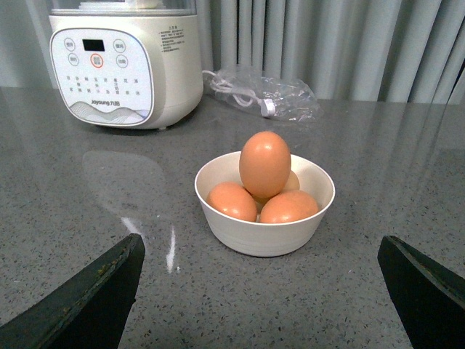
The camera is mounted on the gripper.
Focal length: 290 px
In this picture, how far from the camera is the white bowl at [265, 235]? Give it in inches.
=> 8.4 in
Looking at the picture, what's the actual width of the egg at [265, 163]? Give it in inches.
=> 1.7 in
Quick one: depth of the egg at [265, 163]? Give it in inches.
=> 9.0 in
